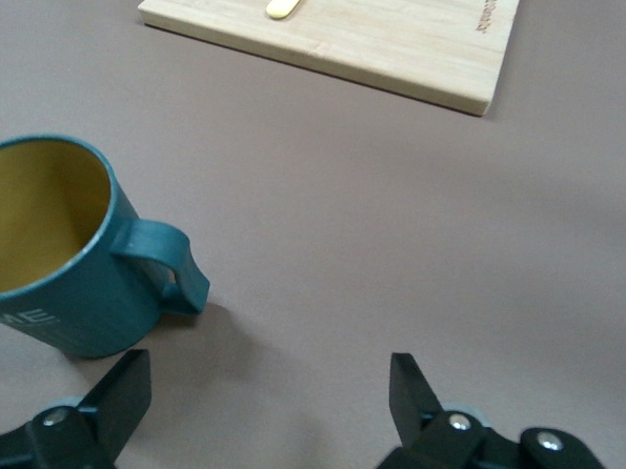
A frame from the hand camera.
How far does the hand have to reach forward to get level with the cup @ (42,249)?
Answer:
68 millimeters
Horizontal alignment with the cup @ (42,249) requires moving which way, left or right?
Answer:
left
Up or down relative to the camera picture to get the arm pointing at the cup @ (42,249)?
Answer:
up
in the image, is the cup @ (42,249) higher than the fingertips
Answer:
yes
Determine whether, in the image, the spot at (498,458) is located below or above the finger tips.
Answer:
below
